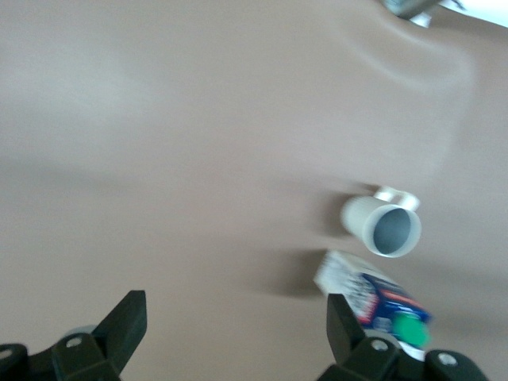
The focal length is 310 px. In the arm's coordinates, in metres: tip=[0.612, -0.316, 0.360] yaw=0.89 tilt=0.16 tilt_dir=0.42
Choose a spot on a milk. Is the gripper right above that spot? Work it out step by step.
Milk: at (379, 301)
Spot straight below the gripper: (220, 197)
Error right in the picture ≈ 0.195 m
Error up in the picture ≈ -0.115 m
Picture right, in the arm's axes = (cos(yaw), sin(yaw)) = (cos(0.89), sin(0.89)) = (0.629, 0.777)
Picture up, in the arm's axes = (-sin(yaw), cos(yaw)) = (-0.777, 0.629)
Move = error right × picture right + error up × picture up = 0.195 × (0.629, 0.777) + (-0.115) × (-0.777, 0.629) = (0.212, 0.079) m
Goal = tip + move = (0.612, -0.316) + (0.212, 0.079) = (0.824, -0.237) m
Length of the move = √(0.212² + 0.079²) = 0.226 m
Lined up (within 0.02 m)? 0.226 ≥ 0.02, so no
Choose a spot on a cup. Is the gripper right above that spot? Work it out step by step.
Cup: at (384, 226)
Spot straight below the gripper: (220, 197)
Error right in the picture ≈ 0.283 m
Error up in the picture ≈ -0.059 m
Picture right, in the arm's axes = (cos(yaw), sin(yaw)) = (cos(0.89), sin(0.89)) = (0.629, 0.777)
Picture up, in the arm's axes = (-sin(yaw), cos(yaw)) = (-0.777, 0.629)
Move = error right × picture right + error up × picture up = 0.283 × (0.629, 0.777) + (-0.059) × (-0.777, 0.629) = (0.224, 0.183) m
Goal = tip + move = (0.612, -0.316) + (0.224, 0.183) = (0.836, -0.133) m
Length of the move = √(0.224² + 0.183²) = 0.289 m
Lined up (within 0.02 m)? 0.289 ≥ 0.02, so no
